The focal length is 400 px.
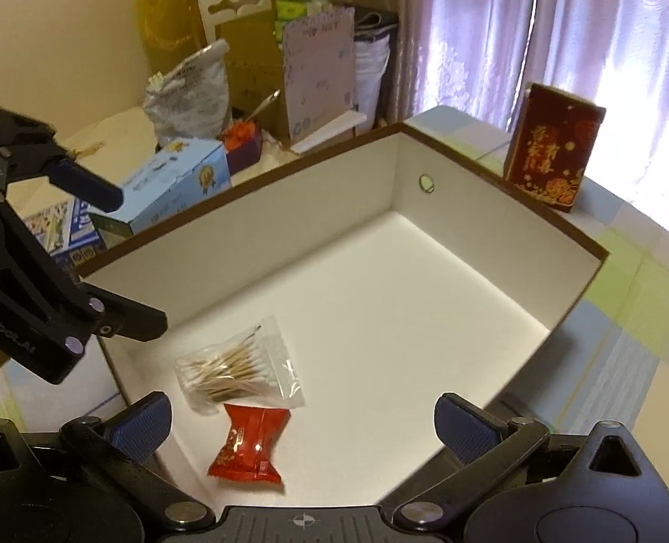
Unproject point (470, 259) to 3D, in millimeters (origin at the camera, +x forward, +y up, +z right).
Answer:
(410, 14, 144)

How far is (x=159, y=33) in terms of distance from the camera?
1.15 meters

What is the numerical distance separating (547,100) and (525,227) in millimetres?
185

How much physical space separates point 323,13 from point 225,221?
3.517 ft

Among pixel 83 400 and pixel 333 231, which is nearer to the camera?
pixel 83 400

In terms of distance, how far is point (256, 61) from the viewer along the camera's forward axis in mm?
1037

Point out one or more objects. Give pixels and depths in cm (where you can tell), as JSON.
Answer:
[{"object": "blue carton", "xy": [175, 185]}, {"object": "red candy packet", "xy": [251, 447], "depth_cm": 25.9}, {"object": "dark red carton", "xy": [555, 148], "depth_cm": 42.4}]

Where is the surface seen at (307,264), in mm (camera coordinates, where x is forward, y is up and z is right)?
(393, 7, -26)

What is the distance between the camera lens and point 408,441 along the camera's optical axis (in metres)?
0.29

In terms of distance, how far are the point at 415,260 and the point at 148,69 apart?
1.43 meters

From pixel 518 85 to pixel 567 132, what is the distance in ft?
3.52

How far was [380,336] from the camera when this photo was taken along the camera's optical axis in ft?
1.18

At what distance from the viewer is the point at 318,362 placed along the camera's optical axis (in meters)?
0.34

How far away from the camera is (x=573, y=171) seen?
43.8 centimetres

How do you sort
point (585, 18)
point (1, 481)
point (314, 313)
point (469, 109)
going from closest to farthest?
point (1, 481) → point (314, 313) → point (585, 18) → point (469, 109)

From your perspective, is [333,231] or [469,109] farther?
[469,109]

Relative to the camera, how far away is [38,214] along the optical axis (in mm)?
788

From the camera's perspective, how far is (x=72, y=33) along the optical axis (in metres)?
1.00
